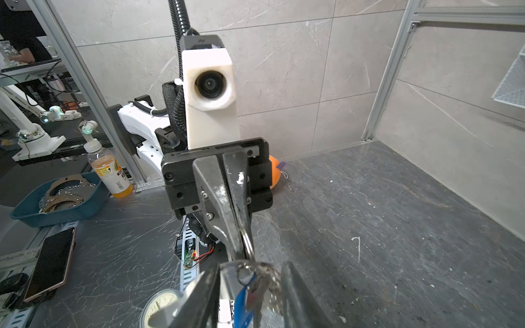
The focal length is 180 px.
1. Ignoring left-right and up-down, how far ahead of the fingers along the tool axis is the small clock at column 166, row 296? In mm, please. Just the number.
162
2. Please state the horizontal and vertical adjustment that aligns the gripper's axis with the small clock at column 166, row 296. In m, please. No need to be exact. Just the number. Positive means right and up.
-0.17, -0.31
